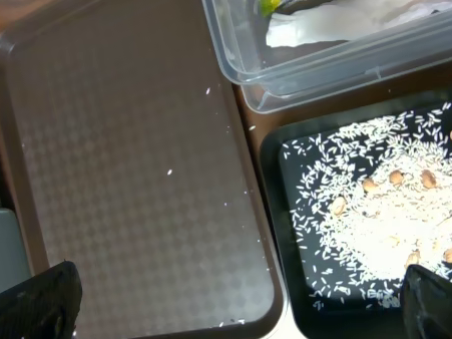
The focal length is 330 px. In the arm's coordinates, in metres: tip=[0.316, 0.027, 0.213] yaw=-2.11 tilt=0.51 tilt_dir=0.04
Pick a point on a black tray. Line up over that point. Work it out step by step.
Black tray: pixel (341, 325)
Where the gripper would land: (306, 208)
Error right in the picture ≈ 0.032 m
Error up in the picture ≈ -0.104 m
Picture right, in the arm's axes = (cos(yaw), sin(yaw)) = (cos(-2.11), sin(-2.11)) = (-0.513, -0.858)
Picture up, in the arm's axes = (-sin(yaw), cos(yaw)) = (0.858, -0.513)
Move = error right * picture right + error up * picture up = 0.032 * (-0.513, -0.858) + (-0.104) * (0.858, -0.513) = (-0.106, 0.026) m
Goal = tip + move = (0.316, 0.027) + (-0.106, 0.026) = (0.210, 0.053) m
Length of the move = sqrt((-0.106)^2 + 0.026^2) = 0.109 m
Lined up to begin with (within 0.02 m)? 0.109 >= 0.02, so no
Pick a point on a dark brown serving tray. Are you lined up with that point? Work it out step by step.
Dark brown serving tray: pixel (140, 208)
Where the gripper would land: (306, 208)
Error right in the picture ≈ -0.179 m
Error up in the picture ≈ -0.005 m
Picture right, in the arm's axes = (cos(yaw), sin(yaw)) = (cos(-2.11), sin(-2.11)) = (-0.513, -0.858)
Picture up, in the arm's axes = (-sin(yaw), cos(yaw)) = (0.858, -0.513)
Move = error right * picture right + error up * picture up = -0.179 * (-0.513, -0.858) + (-0.005) * (0.858, -0.513) = (0.088, 0.156) m
Goal = tip + move = (0.316, 0.027) + (0.088, 0.156) = (0.404, 0.183) m
Length of the move = sqrt(0.088^2 + 0.156^2) = 0.179 m
Lined up (within 0.02 m)? 0.179 >= 0.02, so no
